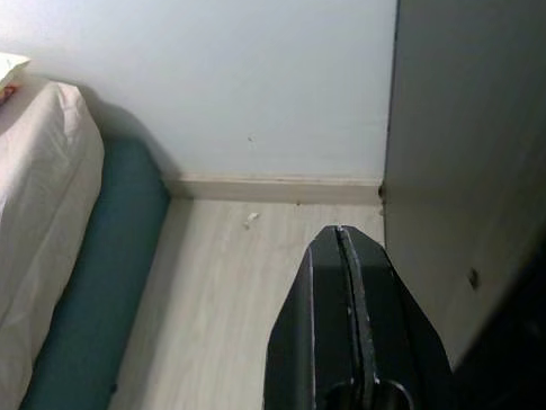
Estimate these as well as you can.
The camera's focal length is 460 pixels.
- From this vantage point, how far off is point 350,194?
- Estimated at 94.9 cm.
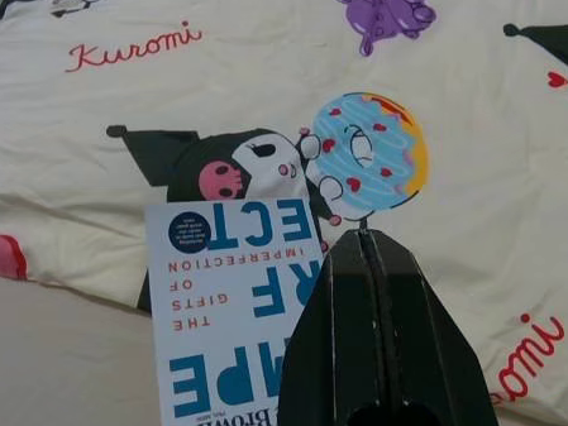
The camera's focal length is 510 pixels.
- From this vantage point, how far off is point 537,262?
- Estimated at 41.5 cm.
